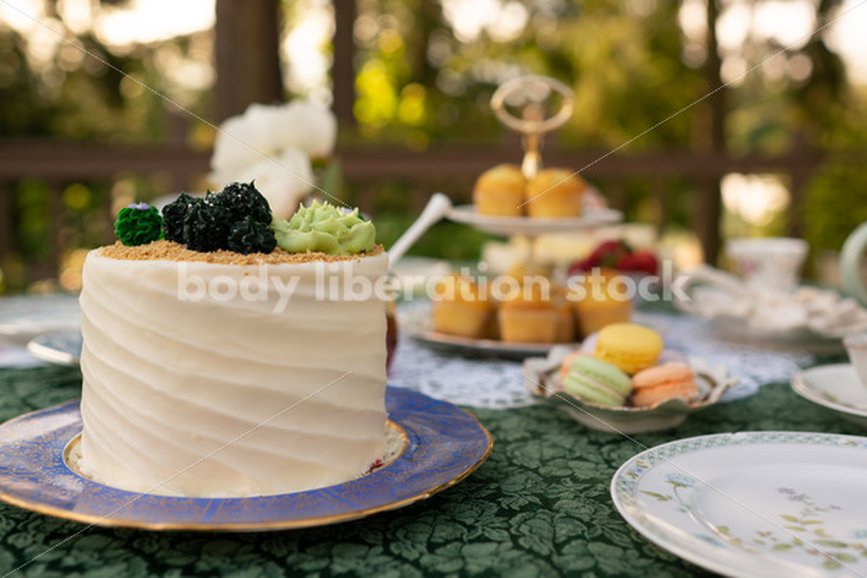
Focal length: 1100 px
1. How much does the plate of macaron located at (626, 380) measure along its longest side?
approx. 0.157 metres
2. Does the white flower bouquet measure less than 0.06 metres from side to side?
no
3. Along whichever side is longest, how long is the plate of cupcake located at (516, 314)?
approx. 0.223 metres
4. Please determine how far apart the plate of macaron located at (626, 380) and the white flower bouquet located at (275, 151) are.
approx. 0.399 metres
